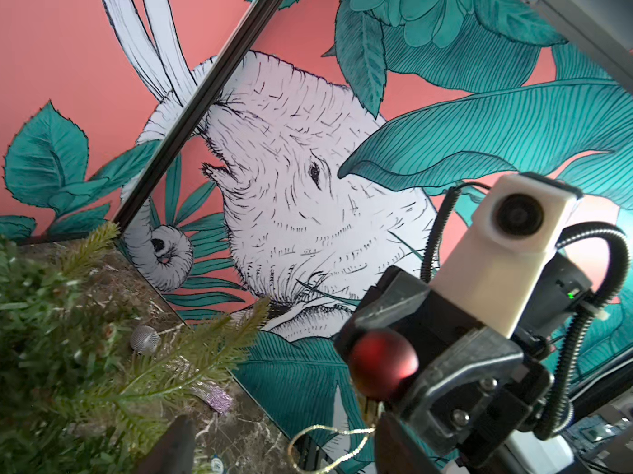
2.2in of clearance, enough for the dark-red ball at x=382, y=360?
yes
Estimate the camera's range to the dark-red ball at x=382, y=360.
about 0.110m
